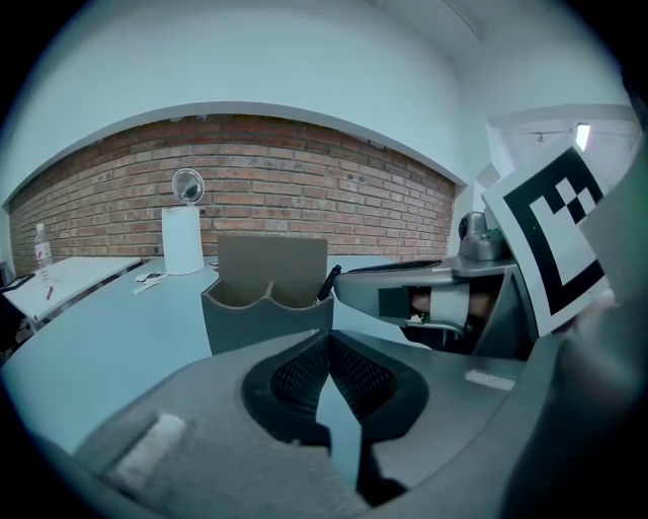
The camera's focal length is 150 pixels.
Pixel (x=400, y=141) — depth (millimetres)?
approx. 647 mm
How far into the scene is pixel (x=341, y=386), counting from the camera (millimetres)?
approx. 88 mm
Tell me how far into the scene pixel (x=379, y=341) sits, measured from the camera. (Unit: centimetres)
approx. 8.7 cm
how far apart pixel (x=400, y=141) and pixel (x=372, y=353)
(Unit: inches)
approx. 37.7 in
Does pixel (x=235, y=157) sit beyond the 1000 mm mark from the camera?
no
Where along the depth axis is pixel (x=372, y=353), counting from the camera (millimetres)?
approx. 73 mm
